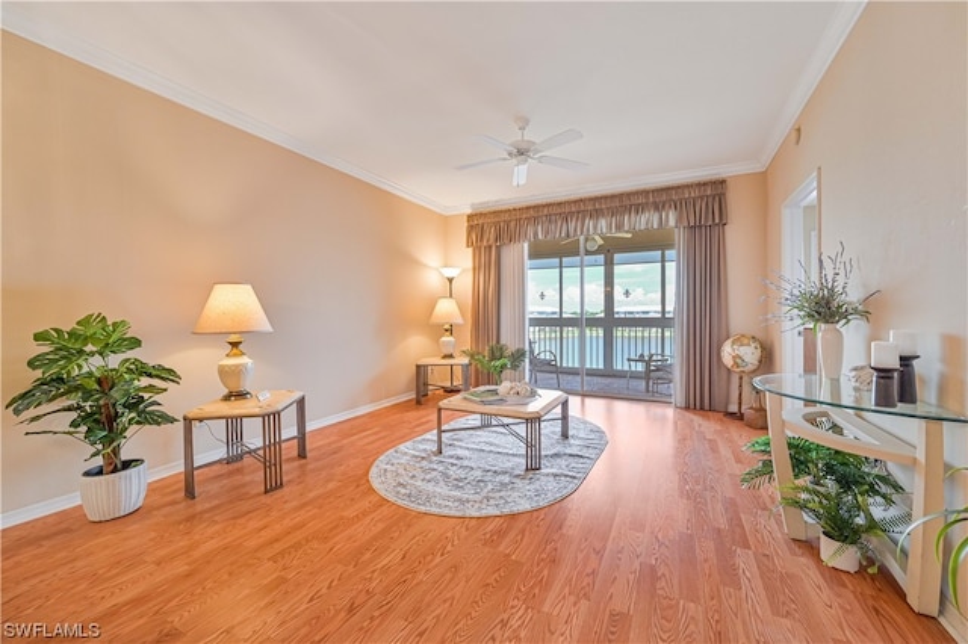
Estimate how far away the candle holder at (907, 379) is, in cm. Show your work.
Edge pixels: (909, 355), (907, 404)
Real size ≈ 18.3 cm
Apparent size = √((909 − 907)² + (404 − 355)²) = 49 px
Focal length ≈ 390 px
Distance = focal length × real size ÷ apparent size = 390 × 18.3 ÷ 49 = 145.7 cm
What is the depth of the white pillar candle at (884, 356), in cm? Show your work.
Edge pixels: (870, 355), (899, 355)
Real size ≈ 10.5 cm
Apparent size = 899 − 870 = 29 px
Distance = focal length × real size ÷ apparent size = 390 × 10.5 ÷ 29 = 141.2 cm
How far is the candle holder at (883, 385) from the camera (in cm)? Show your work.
Edge pixels: (884, 368), (884, 408)
Real size ≈ 14.5 cm
Apparent size = 408 − 368 = 40 px
Distance = focal length × real size ÷ apparent size = 390 × 14.5 ÷ 40 = 141.4 cm
